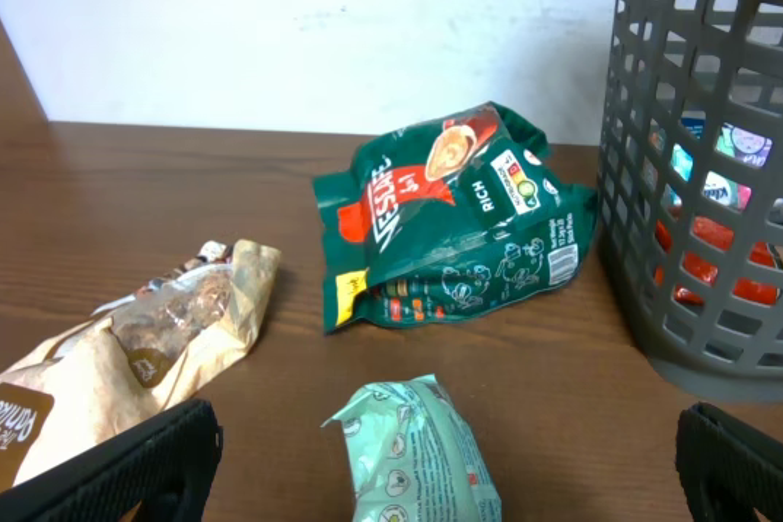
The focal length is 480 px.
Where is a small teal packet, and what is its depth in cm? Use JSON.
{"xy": [422, 480], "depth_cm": 20.2}
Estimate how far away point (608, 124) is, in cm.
36.2
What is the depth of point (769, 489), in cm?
6.8
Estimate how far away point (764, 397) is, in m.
0.290
